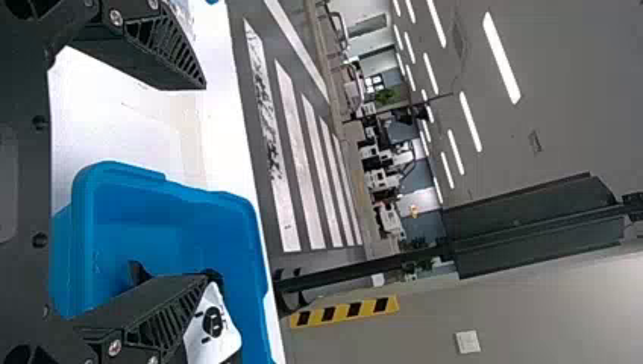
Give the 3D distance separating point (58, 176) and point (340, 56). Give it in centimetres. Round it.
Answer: ~794 centimetres
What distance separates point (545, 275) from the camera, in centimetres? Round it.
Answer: Around 203 centimetres.
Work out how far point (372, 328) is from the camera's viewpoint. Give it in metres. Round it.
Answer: Maybe 2.23 metres.
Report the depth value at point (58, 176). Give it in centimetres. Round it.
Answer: 27 centimetres, roughly.
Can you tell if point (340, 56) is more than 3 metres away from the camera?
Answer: Yes
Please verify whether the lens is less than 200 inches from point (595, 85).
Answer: Yes
